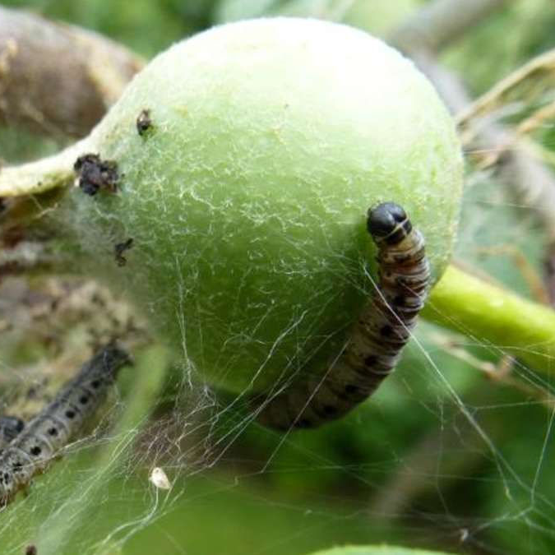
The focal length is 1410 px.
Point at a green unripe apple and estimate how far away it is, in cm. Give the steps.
Position in the image: (262, 190)
Opposite edges: (127, 293), (419, 74)
Span in the image = sqrt((419 - 127)**2 + (293 - 74)**2) = 365 px
Physical span ~ 2.6 cm
Distance = focal length * physical span / span in the image = 1410 * 2.6 / 365 = 10.0 cm
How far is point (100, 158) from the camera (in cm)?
10.6
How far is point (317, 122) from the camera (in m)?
0.095
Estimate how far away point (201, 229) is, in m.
0.098
